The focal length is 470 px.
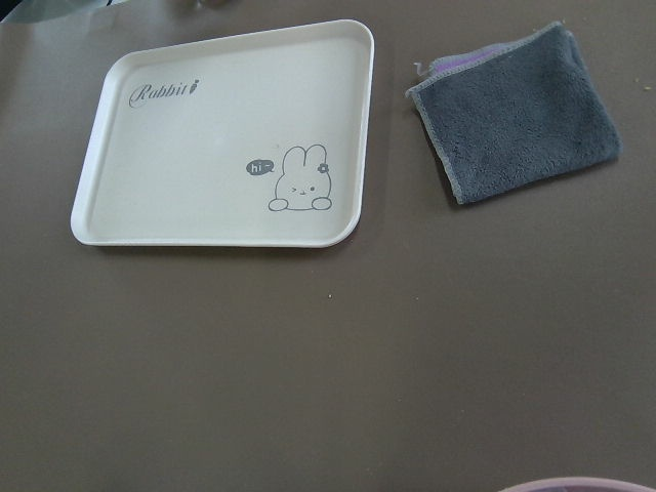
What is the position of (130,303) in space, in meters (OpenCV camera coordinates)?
(-0.188, 0.056, 0.449)

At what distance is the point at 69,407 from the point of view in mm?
439

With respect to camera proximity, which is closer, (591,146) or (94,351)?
(591,146)

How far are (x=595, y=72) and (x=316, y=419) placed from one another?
1.135 ft

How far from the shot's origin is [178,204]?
46.2cm

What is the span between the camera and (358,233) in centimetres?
39.5

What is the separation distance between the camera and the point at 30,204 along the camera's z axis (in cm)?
53.2

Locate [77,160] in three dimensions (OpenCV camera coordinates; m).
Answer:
(-0.280, -0.094, 0.527)

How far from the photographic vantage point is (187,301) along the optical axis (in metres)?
0.430

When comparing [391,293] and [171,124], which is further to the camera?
[171,124]

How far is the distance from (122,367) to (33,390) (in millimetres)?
105

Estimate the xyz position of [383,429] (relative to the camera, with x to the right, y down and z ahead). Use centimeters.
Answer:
(4.0, 13.6, 34.6)

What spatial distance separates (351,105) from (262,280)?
0.176 m

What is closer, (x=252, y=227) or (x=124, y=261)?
(x=252, y=227)

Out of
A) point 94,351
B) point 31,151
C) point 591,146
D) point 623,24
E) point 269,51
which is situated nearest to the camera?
point 591,146

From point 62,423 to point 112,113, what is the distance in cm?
32.3

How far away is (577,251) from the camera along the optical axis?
1.109 feet

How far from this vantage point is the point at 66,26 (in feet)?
1.969

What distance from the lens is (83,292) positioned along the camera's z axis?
47.2cm

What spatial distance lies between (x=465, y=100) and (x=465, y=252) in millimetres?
125

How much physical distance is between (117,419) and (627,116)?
19.12 inches

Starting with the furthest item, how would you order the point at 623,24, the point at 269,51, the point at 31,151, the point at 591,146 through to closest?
the point at 31,151 → the point at 269,51 → the point at 623,24 → the point at 591,146

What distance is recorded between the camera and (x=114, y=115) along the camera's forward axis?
1.719 ft
